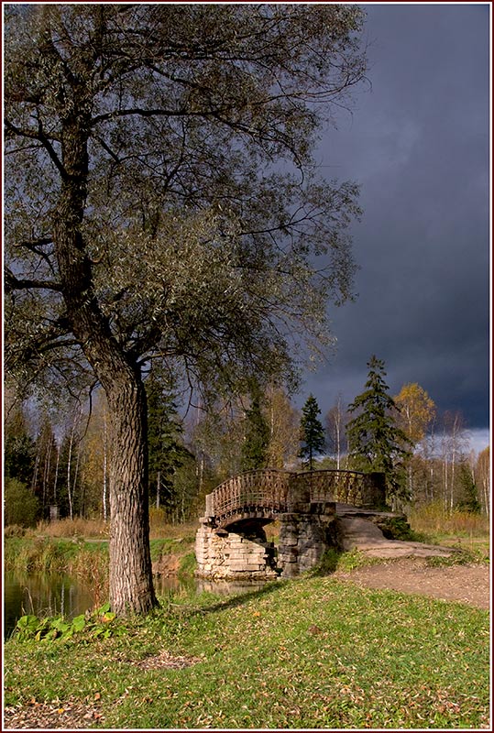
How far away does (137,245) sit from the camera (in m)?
8.10

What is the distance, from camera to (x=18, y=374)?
959 cm

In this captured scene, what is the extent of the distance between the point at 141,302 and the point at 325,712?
6.40 metres

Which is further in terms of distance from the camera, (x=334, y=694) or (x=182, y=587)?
(x=182, y=587)

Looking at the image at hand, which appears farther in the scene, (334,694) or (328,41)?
(328,41)

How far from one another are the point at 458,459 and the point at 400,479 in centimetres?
1329

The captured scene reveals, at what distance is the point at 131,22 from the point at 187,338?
4.49 m

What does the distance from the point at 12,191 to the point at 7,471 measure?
29720mm

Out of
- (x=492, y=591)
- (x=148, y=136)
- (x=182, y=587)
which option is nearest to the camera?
(x=492, y=591)

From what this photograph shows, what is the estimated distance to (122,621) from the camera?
827cm

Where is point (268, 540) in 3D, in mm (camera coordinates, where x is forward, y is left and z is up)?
(29359, -1018, -8041)

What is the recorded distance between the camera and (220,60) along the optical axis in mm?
9297

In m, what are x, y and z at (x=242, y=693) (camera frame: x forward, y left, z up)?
(5.29, 0.04, -2.73)

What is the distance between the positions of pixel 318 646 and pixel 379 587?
4.09m

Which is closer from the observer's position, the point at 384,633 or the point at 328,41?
the point at 384,633

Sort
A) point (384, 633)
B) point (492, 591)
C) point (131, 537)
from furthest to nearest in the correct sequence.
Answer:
point (131, 537)
point (384, 633)
point (492, 591)

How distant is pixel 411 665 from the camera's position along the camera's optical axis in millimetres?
5797

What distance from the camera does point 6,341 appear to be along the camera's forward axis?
9242mm

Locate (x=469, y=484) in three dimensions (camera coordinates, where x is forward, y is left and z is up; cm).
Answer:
(3653, -1283, -678)

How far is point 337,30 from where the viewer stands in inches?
370

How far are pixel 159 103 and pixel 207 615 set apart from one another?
8.08 meters

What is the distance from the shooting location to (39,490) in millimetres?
42969

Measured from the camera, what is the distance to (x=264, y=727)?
15.3 ft
